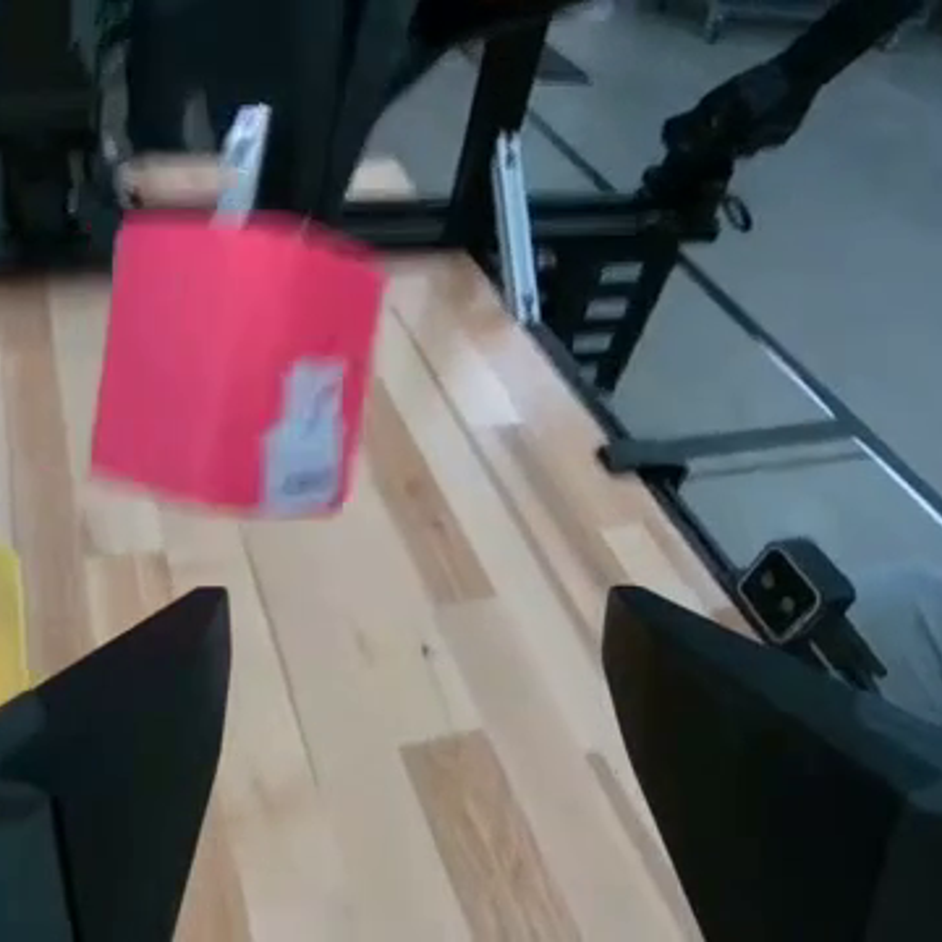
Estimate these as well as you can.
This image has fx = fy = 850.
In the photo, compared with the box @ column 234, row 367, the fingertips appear lower.
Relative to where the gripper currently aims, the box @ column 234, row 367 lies 2.6 cm left and 3.1 cm up.
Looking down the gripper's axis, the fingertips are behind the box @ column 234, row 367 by 1.6 cm.
